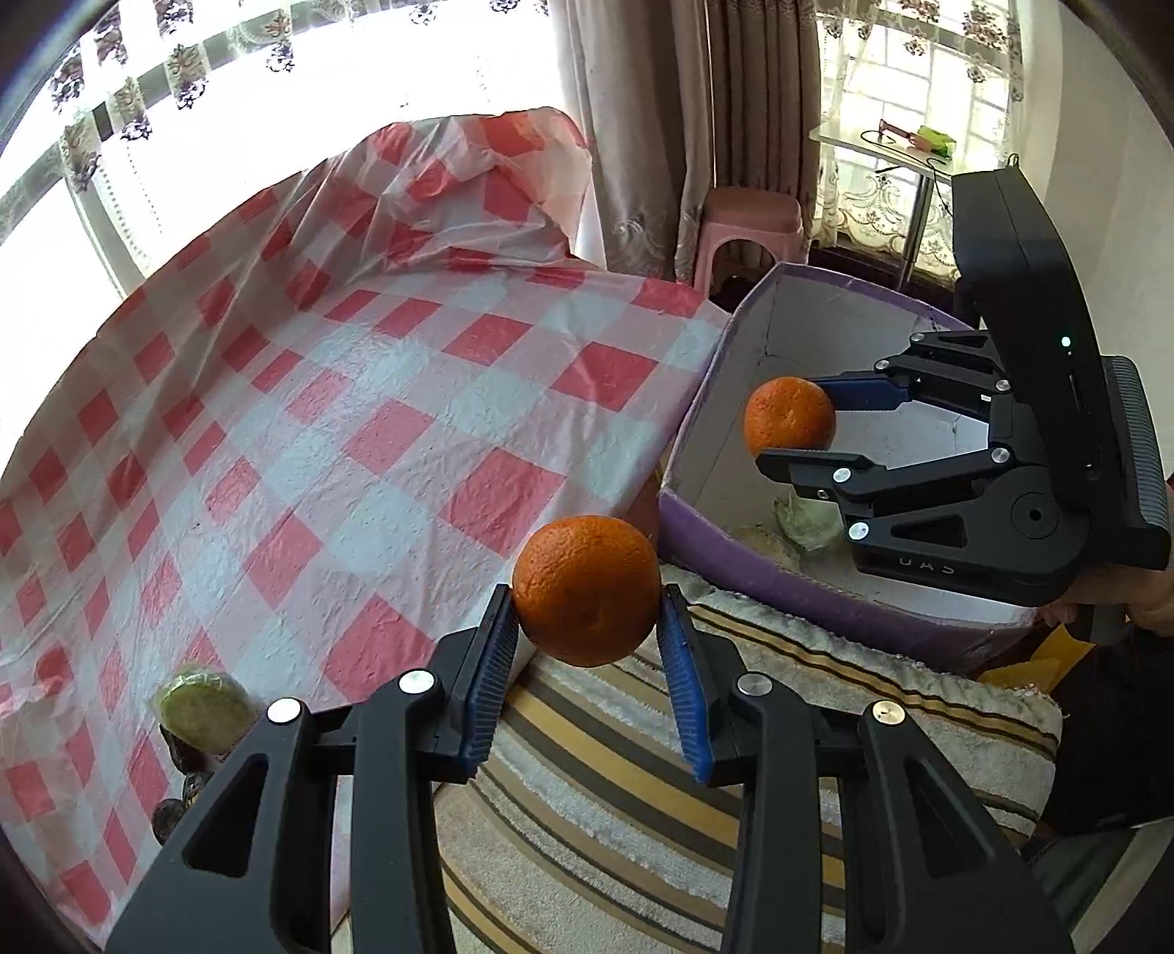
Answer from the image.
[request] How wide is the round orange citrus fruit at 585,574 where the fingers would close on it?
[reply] 0.038 m
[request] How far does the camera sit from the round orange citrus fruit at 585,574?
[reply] 0.108 m
